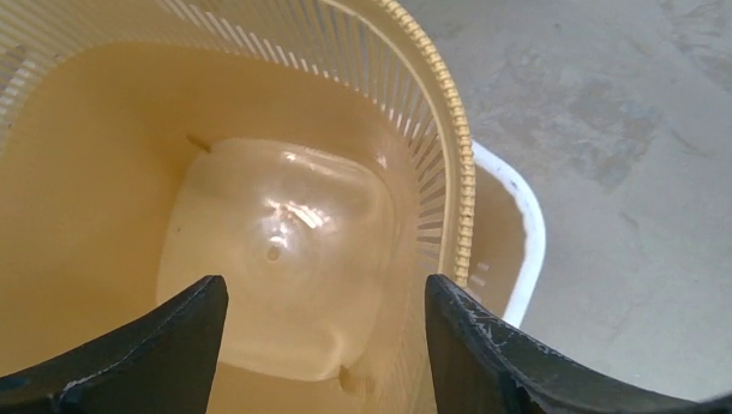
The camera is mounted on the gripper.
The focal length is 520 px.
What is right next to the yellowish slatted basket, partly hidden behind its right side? A container with a white rim is next to it, partly hidden behind its right side.
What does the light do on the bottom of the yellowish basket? It makes bright, shiny reflections.
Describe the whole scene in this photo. A yellowish plastic basket with slatted upper sides fills much of the view, seen from above, and it looks mostly empty. Part of a white-rimmed container shows behind it, on a grey, slightly stained surface. Two dark gripper fingers reach in from the bottom edge.
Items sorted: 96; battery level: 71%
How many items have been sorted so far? 96 items
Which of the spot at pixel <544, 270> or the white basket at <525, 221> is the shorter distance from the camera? white basket at <525, 221>
